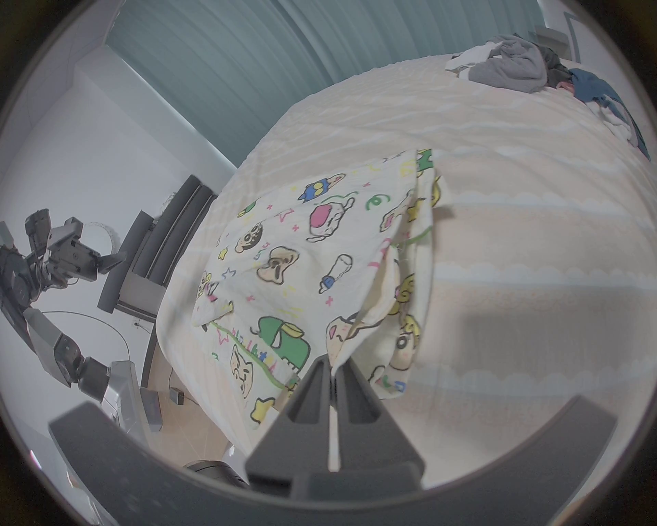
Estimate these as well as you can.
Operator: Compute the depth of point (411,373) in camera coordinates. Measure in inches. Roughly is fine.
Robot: About 4in.
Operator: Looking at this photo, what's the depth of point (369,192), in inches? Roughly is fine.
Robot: About 6in.
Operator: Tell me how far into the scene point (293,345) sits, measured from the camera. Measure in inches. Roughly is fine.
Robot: About 4in.
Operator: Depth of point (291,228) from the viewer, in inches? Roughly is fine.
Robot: About 7in.
